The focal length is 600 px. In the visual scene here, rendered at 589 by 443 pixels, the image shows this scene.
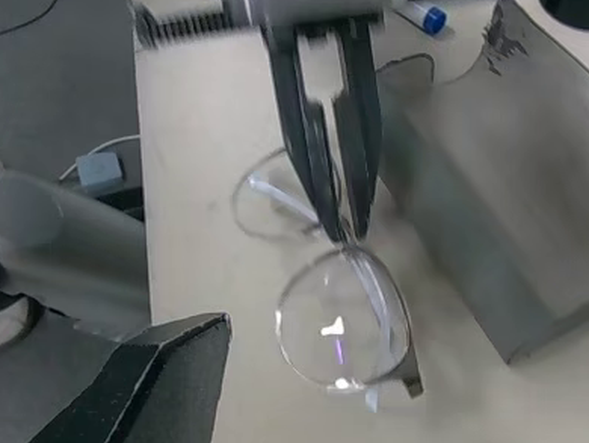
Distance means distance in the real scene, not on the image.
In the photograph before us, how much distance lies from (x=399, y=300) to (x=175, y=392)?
0.562 feet

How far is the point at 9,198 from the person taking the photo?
36.1 cm

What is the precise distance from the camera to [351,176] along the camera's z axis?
0.728ft

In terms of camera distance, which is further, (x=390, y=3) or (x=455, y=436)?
(x=455, y=436)

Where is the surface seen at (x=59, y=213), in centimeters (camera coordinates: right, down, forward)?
(-13.8, -0.4, 36.8)

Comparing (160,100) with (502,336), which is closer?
(502,336)

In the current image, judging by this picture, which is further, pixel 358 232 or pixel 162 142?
pixel 162 142

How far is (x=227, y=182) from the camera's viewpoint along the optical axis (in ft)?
0.94

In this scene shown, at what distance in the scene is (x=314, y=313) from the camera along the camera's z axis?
24.1cm

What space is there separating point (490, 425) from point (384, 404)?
0.136 ft

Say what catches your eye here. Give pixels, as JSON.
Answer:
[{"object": "grey floor", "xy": [20, 41]}, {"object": "glasses", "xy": [339, 325]}]

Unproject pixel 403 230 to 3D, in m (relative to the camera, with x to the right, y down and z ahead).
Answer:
(0.048, 0.004, 0.259)

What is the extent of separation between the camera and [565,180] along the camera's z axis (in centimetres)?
25.6

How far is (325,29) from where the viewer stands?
0.19 meters

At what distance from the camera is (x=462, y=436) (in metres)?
0.21

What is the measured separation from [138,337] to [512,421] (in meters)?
0.18

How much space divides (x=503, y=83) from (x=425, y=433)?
170 millimetres

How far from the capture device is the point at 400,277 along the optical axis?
25.0cm
